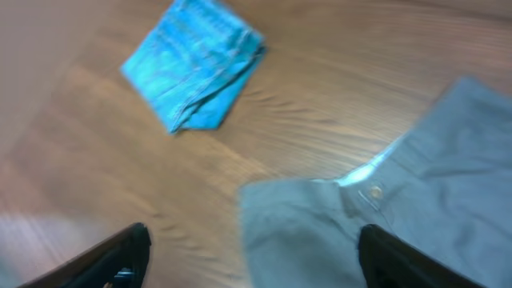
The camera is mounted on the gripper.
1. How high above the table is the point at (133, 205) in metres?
0.000m.
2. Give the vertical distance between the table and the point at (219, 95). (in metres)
0.018m.
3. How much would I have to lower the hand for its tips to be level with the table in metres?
0.314m.
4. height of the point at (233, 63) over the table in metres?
0.044m.
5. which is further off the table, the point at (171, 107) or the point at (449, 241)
The point at (171, 107).
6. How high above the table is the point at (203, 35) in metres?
0.055m.
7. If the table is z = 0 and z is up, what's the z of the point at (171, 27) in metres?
0.057m.
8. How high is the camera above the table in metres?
0.411m.
